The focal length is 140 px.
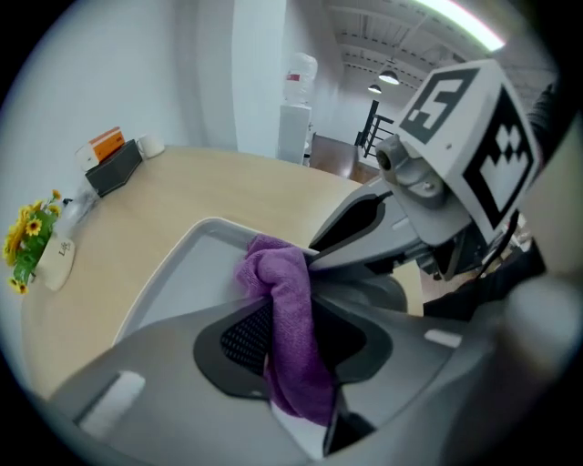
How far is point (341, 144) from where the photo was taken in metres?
3.344

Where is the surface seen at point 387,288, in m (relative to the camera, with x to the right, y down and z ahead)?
(0.112, 0.068, 0.134)

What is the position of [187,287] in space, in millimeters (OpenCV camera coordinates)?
(-111, 60, 119)

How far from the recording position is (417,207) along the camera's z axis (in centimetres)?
7.1

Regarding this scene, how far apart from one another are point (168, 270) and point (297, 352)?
14.4 centimetres

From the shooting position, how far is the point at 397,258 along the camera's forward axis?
85 millimetres

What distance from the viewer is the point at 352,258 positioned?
10.3 cm

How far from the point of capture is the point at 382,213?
0.098 meters

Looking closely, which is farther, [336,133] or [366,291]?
[336,133]

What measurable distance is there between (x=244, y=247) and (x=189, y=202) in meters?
0.167

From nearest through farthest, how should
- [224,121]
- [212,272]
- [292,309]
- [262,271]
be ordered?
[292,309]
[262,271]
[212,272]
[224,121]

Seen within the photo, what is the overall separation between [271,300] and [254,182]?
24.7 centimetres

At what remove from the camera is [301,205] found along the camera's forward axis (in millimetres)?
244

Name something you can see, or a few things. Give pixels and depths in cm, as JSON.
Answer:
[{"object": "purple cloth", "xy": [287, 299], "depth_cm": 8.7}, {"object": "tray", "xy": [174, 274], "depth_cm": 11.9}]

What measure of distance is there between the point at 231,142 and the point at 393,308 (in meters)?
0.942

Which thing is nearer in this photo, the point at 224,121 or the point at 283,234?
the point at 283,234

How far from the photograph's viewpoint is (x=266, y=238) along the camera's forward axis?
12.7cm

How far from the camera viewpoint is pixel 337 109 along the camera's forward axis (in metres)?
2.874
